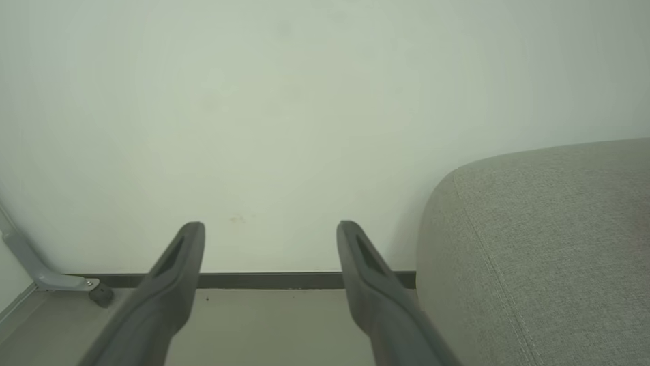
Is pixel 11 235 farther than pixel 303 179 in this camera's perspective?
Yes

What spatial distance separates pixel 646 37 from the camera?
47.3 cm

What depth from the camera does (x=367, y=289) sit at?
0.084 m

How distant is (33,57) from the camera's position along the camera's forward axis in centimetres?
57.1

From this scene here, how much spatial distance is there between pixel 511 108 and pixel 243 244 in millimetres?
557

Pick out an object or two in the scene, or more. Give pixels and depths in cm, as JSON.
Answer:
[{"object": "seat", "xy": [563, 291], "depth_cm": 27.9}]

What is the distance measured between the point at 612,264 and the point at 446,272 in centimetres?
15.7

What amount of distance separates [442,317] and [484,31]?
1.253 ft

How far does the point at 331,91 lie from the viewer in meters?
0.556

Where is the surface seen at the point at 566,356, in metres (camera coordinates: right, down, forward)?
(0.171, 0.123, 0.237)

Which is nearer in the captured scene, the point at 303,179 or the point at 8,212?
the point at 303,179

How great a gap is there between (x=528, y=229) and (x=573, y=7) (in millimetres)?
310

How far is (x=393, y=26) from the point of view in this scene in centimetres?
50.3

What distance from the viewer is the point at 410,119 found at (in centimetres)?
56.4

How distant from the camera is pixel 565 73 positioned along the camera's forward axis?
50.7cm

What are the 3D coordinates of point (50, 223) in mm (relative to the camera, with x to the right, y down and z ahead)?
(-709, 99, 764)

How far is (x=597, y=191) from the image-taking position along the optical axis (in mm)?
365

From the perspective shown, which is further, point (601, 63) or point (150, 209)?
point (150, 209)
